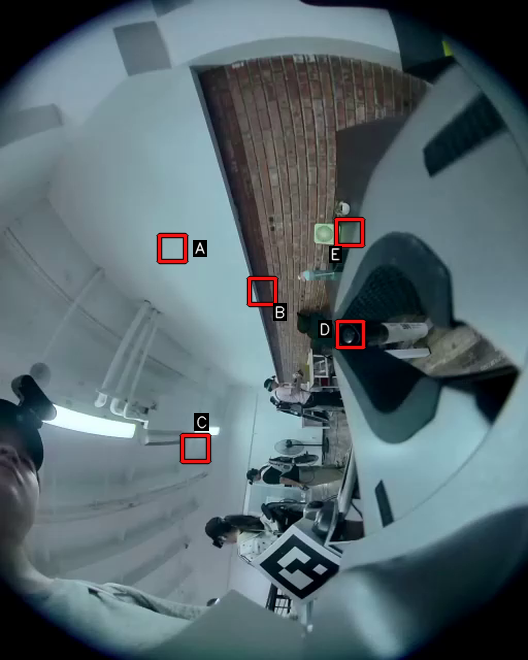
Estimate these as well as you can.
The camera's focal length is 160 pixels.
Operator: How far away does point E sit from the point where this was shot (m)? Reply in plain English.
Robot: About 0.70 m from the camera.
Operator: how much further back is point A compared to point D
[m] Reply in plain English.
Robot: I'd say 1.02 m.
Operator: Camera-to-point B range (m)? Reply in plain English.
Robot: I'd estimate 1.65 m.
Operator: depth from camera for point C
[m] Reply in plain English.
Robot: I'd estimate 3.48 m.
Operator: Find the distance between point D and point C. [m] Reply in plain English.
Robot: Straight line: 4.98 m.
